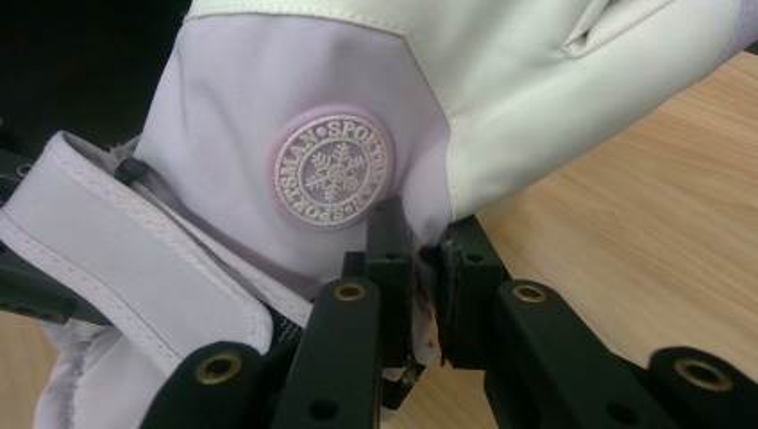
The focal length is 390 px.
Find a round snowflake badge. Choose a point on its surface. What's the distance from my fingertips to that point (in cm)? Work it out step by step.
Where the fingertips would meet: at (409, 236), depth ≈ 11.2 cm
Round snowflake badge: at (331, 168), depth ≈ 8.8 cm
Forward = object depth − fingertip depth = 8.8 − 11.2 = -2.4 cm
Right of the fingertips ≈ -1.9 cm
Down from the fingertips ≈ -1.7 cm
Distance = √(forward² + right² + down²) = √((-2.4)² + (-1.9)² + (-1.7)²) = 3.5 cm
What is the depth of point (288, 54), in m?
0.078
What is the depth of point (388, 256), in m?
0.080
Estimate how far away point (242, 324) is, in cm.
9.1
